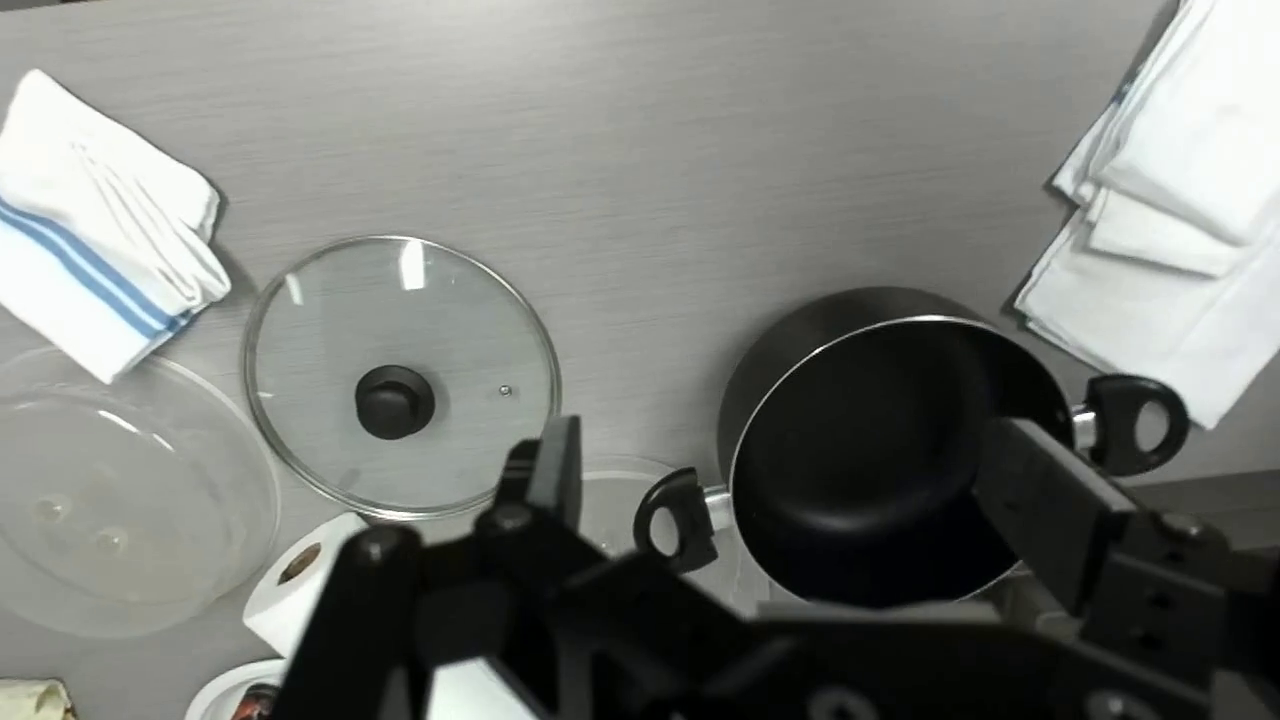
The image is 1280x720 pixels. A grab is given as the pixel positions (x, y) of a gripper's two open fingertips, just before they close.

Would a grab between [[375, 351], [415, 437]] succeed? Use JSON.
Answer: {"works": true}

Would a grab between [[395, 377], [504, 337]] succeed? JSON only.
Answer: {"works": false, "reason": "finger_hits_object"}

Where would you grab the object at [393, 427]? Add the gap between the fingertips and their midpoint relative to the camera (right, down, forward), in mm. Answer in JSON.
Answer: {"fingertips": [[352, 365], [445, 420]], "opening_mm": 79, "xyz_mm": [-182, 23, 556]}

